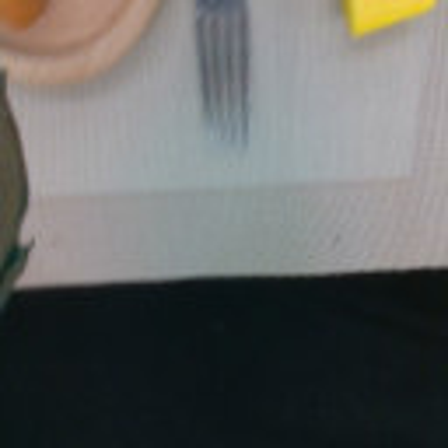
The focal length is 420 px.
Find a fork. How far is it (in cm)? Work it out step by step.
Position in the image: (222, 71)
Edges: (201, 73), (246, 73)
Size in pixels = 246 − 201 = 45 px
Real size ≈ 2.4 cm
Distance from the camera = focal length × real size ÷ size in pixels = 420 × 2.4 ÷ 45 = 22.4 cm
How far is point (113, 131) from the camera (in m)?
0.239
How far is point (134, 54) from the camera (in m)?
0.224
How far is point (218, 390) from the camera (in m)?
0.307
